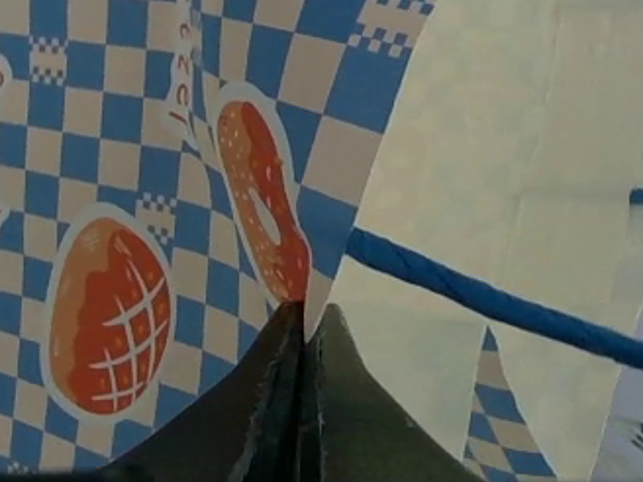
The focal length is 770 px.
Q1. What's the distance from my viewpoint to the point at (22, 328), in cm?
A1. Approximately 18.4 cm.

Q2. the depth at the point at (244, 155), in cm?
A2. The depth is 13.5 cm.

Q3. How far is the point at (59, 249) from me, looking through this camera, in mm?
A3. Somewhere near 178 mm.

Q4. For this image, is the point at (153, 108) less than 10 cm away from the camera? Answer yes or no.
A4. no

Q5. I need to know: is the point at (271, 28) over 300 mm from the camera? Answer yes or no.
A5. no

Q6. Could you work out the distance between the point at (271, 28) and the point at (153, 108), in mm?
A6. They're about 47 mm apart.

